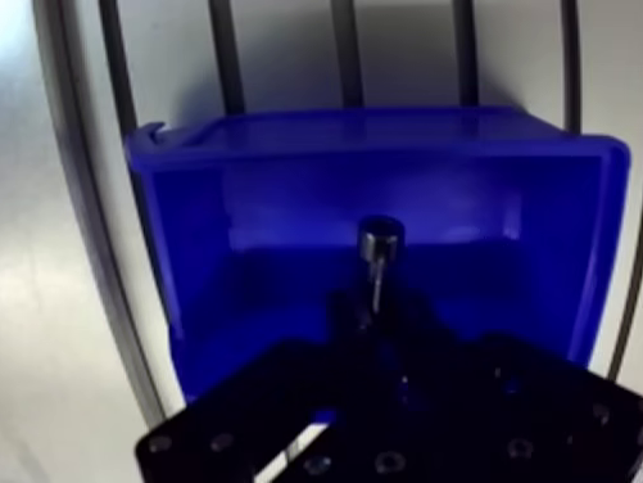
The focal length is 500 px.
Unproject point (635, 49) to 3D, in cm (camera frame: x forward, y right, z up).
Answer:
(18.1, 14.7, 8.8)

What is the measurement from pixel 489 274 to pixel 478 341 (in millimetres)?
95

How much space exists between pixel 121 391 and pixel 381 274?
0.174 metres

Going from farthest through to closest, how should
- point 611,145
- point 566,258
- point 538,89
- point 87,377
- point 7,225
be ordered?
point 87,377 → point 7,225 → point 538,89 → point 566,258 → point 611,145

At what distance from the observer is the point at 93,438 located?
0.271 meters

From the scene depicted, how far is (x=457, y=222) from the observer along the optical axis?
0.215 m

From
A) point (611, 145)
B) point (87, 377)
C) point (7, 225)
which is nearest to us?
point (611, 145)

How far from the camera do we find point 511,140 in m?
0.136

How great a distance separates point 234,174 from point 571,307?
0.484ft

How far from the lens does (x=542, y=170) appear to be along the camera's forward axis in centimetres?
18.7

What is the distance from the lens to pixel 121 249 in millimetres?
230

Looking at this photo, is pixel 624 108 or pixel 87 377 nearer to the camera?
pixel 624 108

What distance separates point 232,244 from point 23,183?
107 millimetres

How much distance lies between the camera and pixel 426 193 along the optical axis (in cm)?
21.0

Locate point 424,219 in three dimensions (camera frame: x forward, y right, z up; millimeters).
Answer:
(215, 45, 10)

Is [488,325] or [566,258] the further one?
[488,325]

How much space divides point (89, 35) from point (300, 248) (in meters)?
0.138

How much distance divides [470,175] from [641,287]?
127 millimetres

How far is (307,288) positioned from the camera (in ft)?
0.742

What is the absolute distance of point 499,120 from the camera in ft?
0.571

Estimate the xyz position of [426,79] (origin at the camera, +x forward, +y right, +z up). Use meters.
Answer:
(0.194, 0.044, 0.067)

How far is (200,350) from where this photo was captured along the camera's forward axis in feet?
0.651

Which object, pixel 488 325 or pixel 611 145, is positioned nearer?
pixel 611 145
